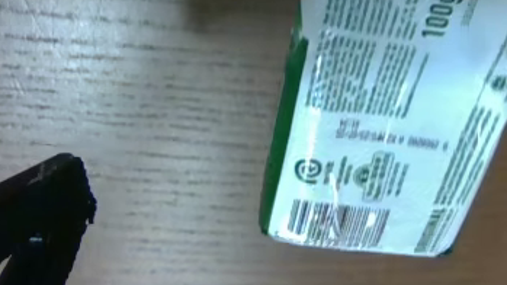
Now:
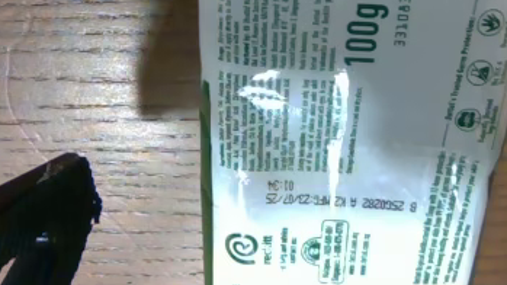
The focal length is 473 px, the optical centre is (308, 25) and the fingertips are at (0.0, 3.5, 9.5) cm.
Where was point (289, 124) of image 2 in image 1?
[367, 77]
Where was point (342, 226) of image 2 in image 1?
[388, 157]
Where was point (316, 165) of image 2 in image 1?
[379, 110]
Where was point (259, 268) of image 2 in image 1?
[318, 187]
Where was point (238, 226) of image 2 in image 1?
[310, 153]
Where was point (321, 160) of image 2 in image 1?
[384, 106]
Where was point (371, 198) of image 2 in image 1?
[415, 137]
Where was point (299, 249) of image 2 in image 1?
[353, 173]
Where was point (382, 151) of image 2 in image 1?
[432, 103]
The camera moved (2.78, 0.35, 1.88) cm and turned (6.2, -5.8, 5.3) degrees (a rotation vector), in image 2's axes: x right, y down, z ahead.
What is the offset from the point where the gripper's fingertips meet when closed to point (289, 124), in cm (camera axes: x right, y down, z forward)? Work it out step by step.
Match in image 1: (367, 77)
Lens distortion: small
Corrected for the turn = (367, 77) rotated by (-6.2, 5.8, -5.3) degrees = (425, 123)
Disparity in x = 425 − 289 = 136 px
Pixels from centre = 425 − 308 = 117 px
Depth = (focal length × move right − pixels from centre × move ahead) / disparity = (473 × 2.78 − 117 × 1.88) / 136 = (1314.94 − 219.96) / 136 = 1094.98 / 136 = 8.1 cm
Right of the camera = (x − centre x) × depth / focal length = (289 − 308) × 8.1 / 473 = -0.3 cm
Down from the camera = (y − centre y) × depth / focal length = (124 − 25) × 8.1 / 473 = 1.7 cm
From the fingertips = (right, down, depth) − fingertips = (-0.3, 1.7, 8.1) − (0.0, 3.5, 9.5) = (-0.3, -1.8, -1.4) cm
Is that point where the fingertips would close? no
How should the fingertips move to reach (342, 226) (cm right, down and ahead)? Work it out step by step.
Match in image 1: (388, 157)
Lens distortion: small
Corrected for the turn = (388, 157) rotated by (-6.2, 5.8, -5.3) degrees = (457, 207)
Disparity in x = 457 − 342 = 115 px
Pixels from centre = 457 − 308 = 149 px
Depth = (focal length × move right − pixels from centre × move ahead) / disparity = (473 × 2.78 − 149 × 1.88) / 115 = (1314.94 − 280.12) / 115 = 1034.82 / 115 = 9.0 cm
Right of the camera = (x − centre x) × depth / focal length = (342 − 308) × 9.0 / 473 = 0.6 cm
Down from the camera = (y − centre y) × depth / focal length = (226 − 25) × 9.0 / 473 = 3.8 cm
From the fingertips = (right, down, depth) − fingertips = (0.6, 3.8, 9.0) − (0.0, 3.5, 9.5) = (0.6, 0.3, -0.5) cm
Is that point where the fingertips would close? yes
